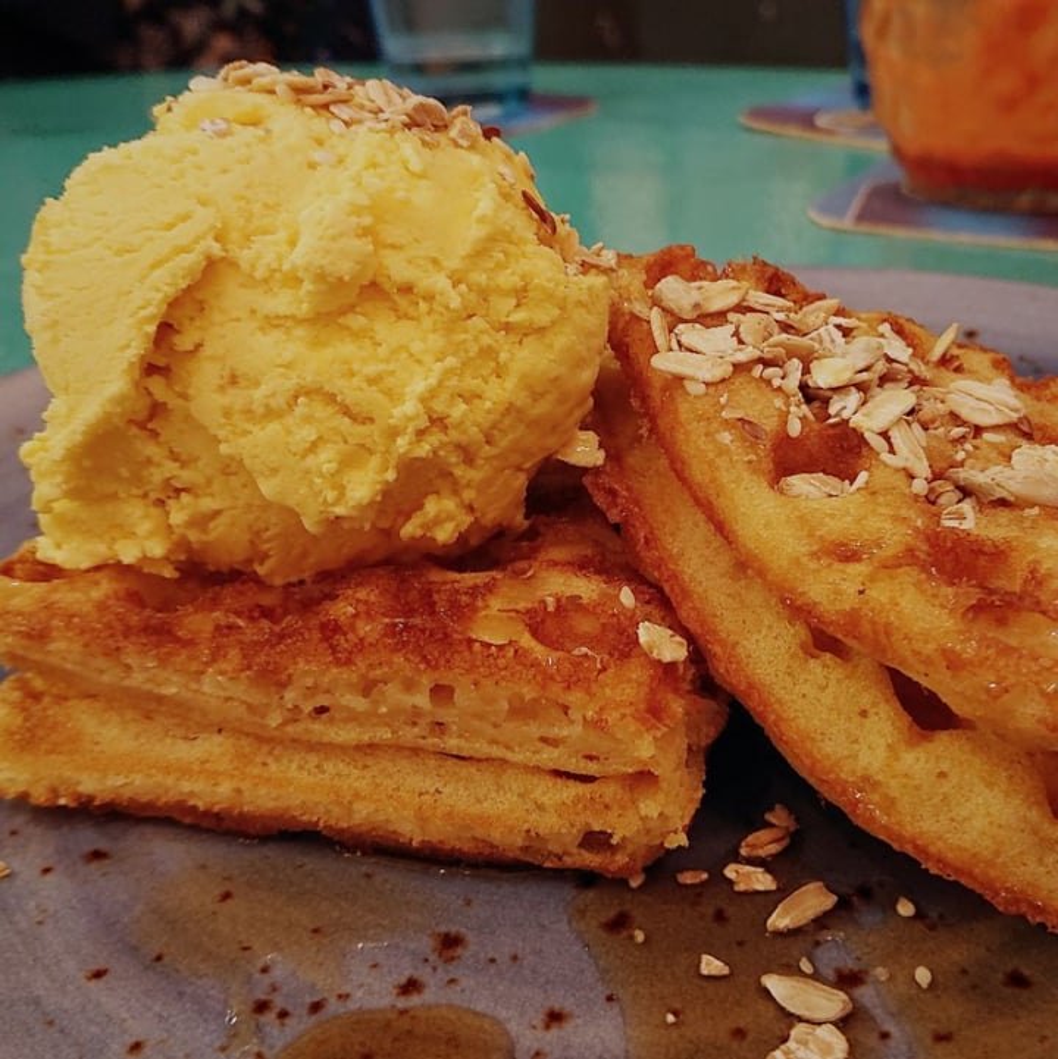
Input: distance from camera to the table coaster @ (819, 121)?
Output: 80.6 centimeters
